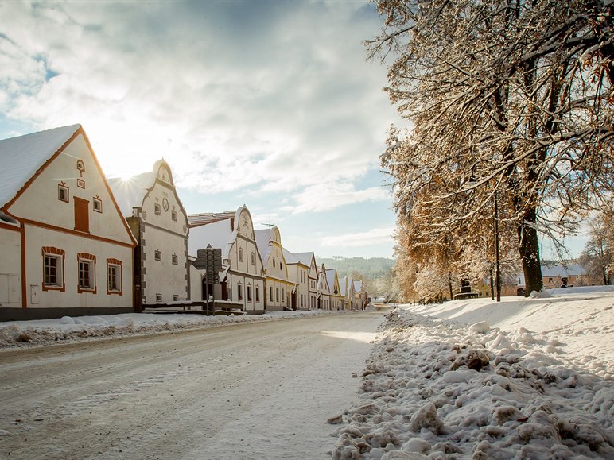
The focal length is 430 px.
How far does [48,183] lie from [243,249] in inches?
847

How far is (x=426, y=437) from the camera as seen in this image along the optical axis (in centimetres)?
299

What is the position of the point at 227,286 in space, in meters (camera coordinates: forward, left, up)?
(34.74, 6.31, -4.53)

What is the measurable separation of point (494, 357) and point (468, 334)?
391cm

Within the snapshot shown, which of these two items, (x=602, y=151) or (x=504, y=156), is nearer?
(x=602, y=151)

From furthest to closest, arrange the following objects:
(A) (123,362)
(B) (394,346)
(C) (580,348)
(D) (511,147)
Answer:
(D) (511,147) > (B) (394,346) > (A) (123,362) > (C) (580,348)

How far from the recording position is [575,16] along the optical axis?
612cm

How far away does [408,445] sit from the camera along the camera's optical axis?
280 centimetres

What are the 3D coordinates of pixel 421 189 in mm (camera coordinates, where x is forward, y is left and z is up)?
(12658, -3395, 1192)

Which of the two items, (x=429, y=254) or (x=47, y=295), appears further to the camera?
(x=429, y=254)

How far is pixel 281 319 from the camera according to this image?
26330 millimetres

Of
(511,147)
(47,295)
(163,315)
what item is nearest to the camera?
(511,147)

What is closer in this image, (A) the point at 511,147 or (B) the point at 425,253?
(A) the point at 511,147

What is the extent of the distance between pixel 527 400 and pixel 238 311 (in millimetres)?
29177

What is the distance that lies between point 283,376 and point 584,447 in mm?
3845

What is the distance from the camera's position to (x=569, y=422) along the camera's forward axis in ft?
9.55

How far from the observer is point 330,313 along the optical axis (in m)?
47.9

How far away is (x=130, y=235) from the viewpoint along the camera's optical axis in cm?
2335

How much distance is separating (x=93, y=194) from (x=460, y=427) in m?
21.2

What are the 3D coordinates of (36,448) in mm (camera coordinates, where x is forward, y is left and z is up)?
(2994, 1844, -1492)

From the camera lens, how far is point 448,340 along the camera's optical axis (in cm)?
778

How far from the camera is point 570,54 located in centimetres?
710

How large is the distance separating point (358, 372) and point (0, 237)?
14917 millimetres
